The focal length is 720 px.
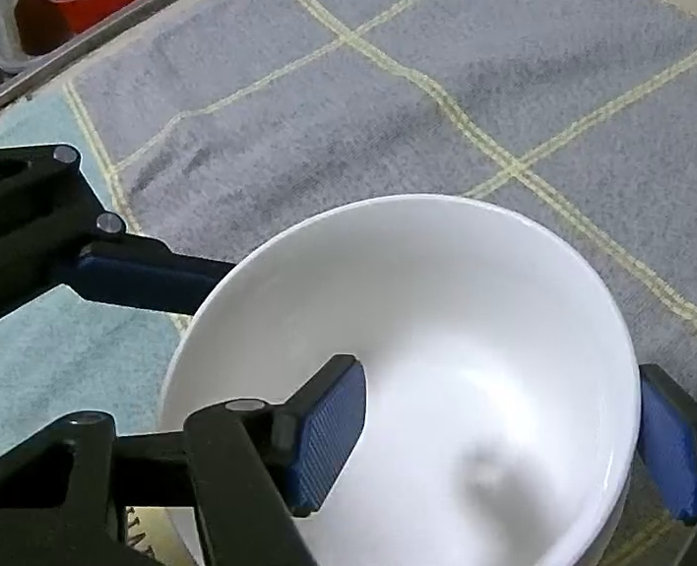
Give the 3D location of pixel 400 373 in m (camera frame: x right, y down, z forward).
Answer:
(0.013, 0.024, 0.191)

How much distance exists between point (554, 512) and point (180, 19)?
0.404 meters

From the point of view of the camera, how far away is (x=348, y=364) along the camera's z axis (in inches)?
5.58

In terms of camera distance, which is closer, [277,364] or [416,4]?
[277,364]

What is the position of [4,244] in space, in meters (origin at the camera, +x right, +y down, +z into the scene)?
(-0.085, -0.007, 0.165)

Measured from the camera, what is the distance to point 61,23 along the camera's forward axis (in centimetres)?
56.4

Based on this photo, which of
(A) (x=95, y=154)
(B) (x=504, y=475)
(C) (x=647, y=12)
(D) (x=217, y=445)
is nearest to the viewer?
(D) (x=217, y=445)

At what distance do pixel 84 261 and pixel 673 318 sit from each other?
201mm

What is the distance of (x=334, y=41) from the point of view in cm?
40.1

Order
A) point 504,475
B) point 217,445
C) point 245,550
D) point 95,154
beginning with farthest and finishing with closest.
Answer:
point 95,154 > point 504,475 > point 217,445 > point 245,550

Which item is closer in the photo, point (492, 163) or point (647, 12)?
point (492, 163)

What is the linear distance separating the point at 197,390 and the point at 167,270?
0.032 m

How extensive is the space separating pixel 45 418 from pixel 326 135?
0.188 meters

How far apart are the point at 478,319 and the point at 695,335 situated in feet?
0.371

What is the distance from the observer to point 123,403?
294 millimetres

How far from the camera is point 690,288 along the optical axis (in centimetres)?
25.6

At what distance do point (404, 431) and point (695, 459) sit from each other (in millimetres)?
99

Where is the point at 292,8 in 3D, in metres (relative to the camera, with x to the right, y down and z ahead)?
(-0.039, -0.168, 0.434)

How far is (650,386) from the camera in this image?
12.1cm

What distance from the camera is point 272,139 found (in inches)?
14.19

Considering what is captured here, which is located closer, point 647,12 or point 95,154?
point 647,12

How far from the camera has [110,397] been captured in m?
0.298

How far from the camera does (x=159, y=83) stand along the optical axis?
0.418 metres
